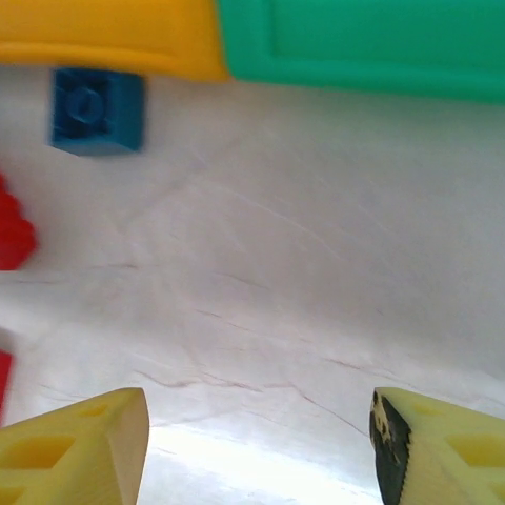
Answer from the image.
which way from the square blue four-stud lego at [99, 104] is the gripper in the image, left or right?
right
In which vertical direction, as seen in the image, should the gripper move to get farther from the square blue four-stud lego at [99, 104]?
down
